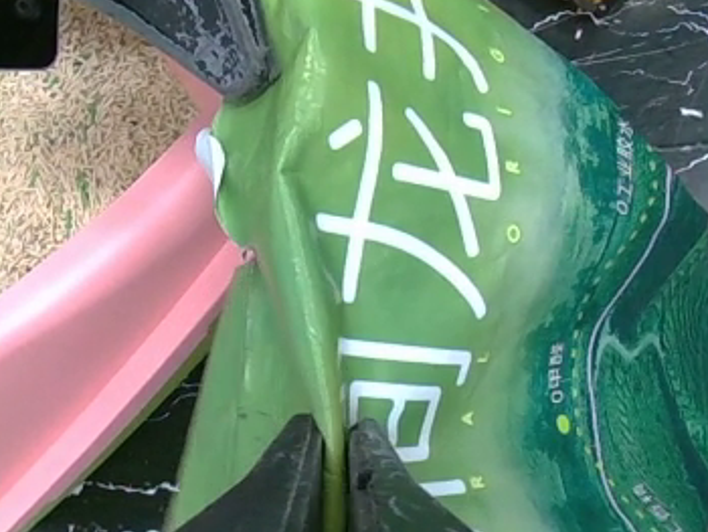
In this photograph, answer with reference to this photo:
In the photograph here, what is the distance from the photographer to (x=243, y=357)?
0.14 m

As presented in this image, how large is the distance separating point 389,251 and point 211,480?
53 mm

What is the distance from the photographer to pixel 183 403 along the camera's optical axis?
14.92 inches

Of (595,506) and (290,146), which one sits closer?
(290,146)

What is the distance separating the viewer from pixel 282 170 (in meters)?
0.14

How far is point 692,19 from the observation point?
1.055 feet

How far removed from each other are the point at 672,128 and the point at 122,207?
213mm

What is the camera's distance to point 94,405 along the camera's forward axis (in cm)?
29.7

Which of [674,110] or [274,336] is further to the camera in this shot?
[674,110]

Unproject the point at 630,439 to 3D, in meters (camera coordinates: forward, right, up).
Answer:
(0.198, 0.070, -0.044)

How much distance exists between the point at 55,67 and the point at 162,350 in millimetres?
191

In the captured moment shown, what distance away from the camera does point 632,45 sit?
1.077 ft

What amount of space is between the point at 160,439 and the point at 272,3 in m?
0.28

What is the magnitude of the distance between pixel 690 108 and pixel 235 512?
282mm

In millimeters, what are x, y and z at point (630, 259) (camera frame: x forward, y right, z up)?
(197, 68, 1)

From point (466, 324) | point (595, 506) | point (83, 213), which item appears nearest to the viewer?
point (466, 324)

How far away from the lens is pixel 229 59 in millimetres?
157

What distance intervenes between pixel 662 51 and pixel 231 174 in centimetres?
23.1

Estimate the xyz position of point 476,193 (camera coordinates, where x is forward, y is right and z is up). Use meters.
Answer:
(0.159, 0.024, 0.014)

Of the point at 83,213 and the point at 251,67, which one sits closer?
the point at 251,67

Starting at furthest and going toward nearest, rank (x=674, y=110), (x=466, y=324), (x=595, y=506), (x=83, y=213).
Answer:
(x=83, y=213) → (x=674, y=110) → (x=595, y=506) → (x=466, y=324)

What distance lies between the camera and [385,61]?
0.508ft

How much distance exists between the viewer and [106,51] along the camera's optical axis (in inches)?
15.79
